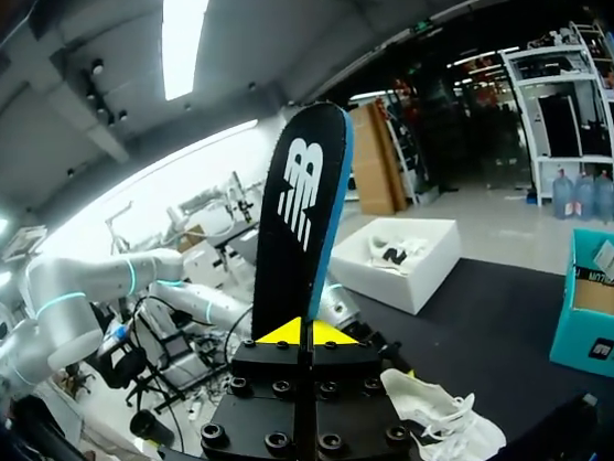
Say the depth of pixel column 384, row 44. [m] -> From where the picture was taken, pixel column 384, row 44 is about 2.66 metres away.
Report the depth difference of pixel column 200, row 261 with respect to pixel column 475, row 283. [m] -> The difference in camera distance, pixel column 200, row 261 minus pixel column 475, row 283, is 2.94 metres.
At what distance from the camera does pixel column 370, row 143 appear, in m? -> Along the camera's viewing axis, pixel column 370, row 143 is 3.28 metres out.
